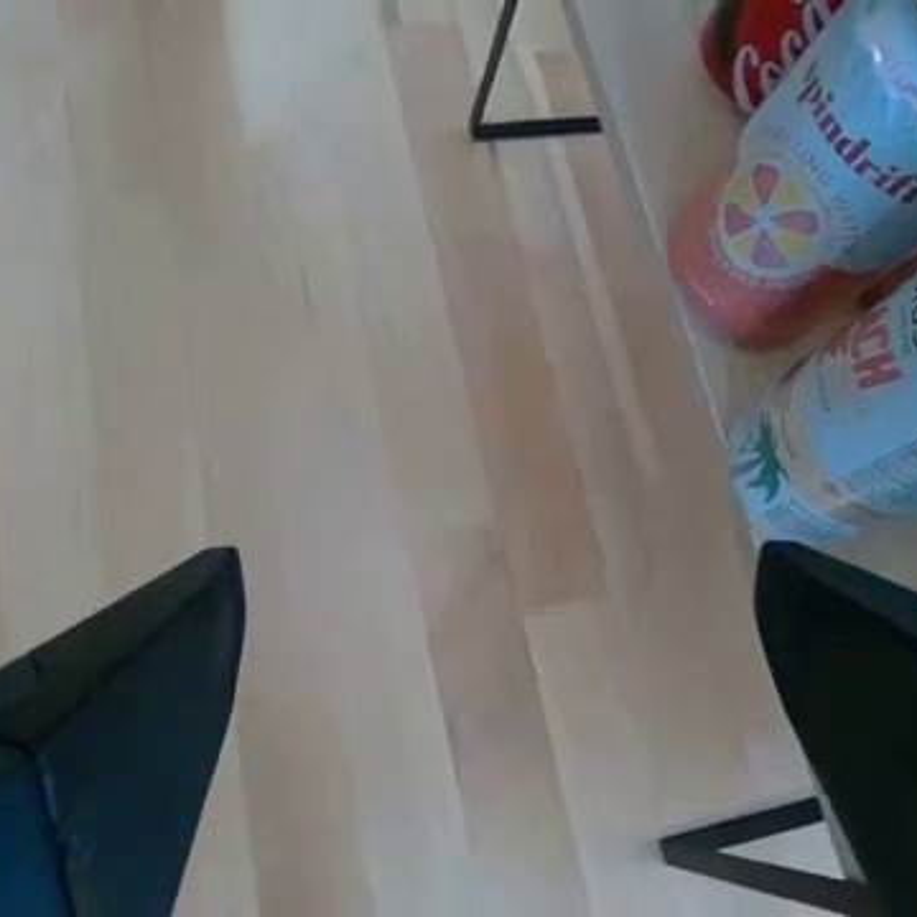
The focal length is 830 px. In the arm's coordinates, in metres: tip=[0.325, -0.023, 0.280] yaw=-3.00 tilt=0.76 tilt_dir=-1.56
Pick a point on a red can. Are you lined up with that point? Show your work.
Red can: at (765, 42)
Where the gripper would land if lowered vertically: (367, 742)
Gap right in the picture ~ 0.109 m
Gap up in the picture ~ 0.203 m
Picture right, in the arm's axes = (cos(yaw), sin(yaw)) = (cos(-3.00), sin(-3.00)) = (-0.990, -0.141)
Picture up, in the arm's axes = (-sin(yaw), cos(yaw)) = (0.141, -0.990)
Move = gap right * picture right + gap up * picture up = 0.109 * (-0.990, -0.141) + 0.203 * (0.141, -0.990) = (-0.079, -0.216) m
Goal = tip + move = (0.325, -0.023) + (-0.079, -0.216) = (0.246, -0.239) m
Distance to move = sqrt((-0.079)**2 + (-0.216)**2) = 0.230 m
Lined up (within 0.02 m)? 0.230 >= 0.02, so no
